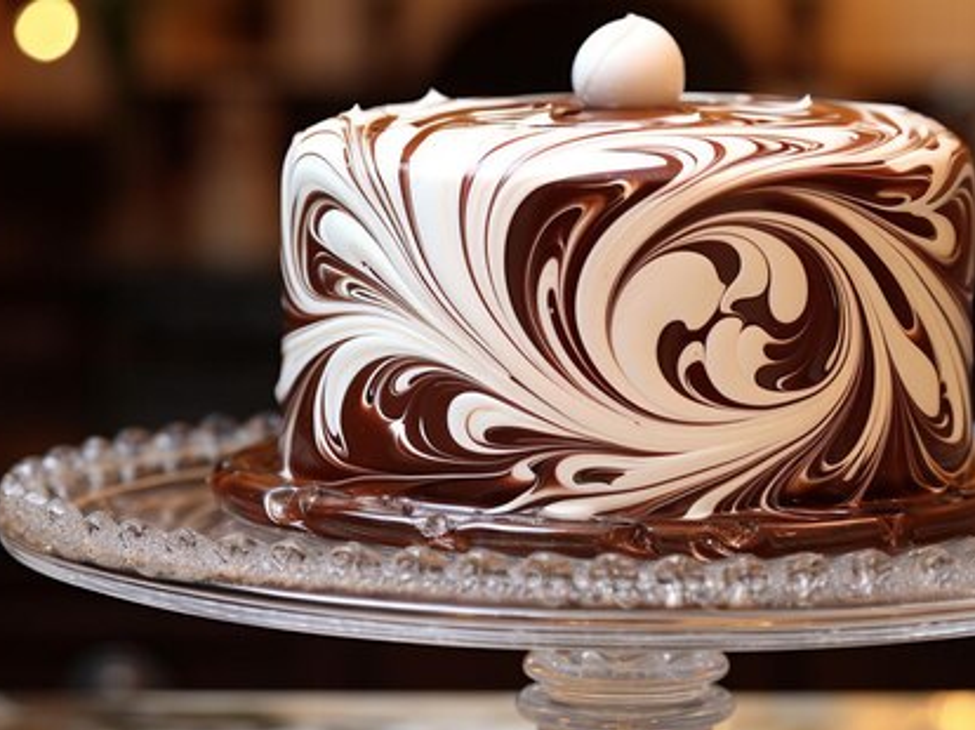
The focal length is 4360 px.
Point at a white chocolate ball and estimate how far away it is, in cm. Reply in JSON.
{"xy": [629, 67], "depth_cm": 110.7}
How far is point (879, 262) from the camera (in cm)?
108.8
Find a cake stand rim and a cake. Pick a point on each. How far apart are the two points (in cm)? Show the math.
Cake stand rim: pixel (620, 620), depth ≈ 97.8 cm
Cake: pixel (625, 321), depth ≈ 105.9 cm
Offset in the image plane ≈ 7.0 cm
Depth offset = 105.9 - 97.8 = 8.1 cm
Total distance = √(offset in the image plane² + depth offset²) = √(7.0² + 8.1²) = 10.7 cm
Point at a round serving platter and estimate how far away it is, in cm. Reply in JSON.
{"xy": [545, 596], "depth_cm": 98.5}
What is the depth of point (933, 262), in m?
1.106
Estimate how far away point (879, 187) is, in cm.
108.6
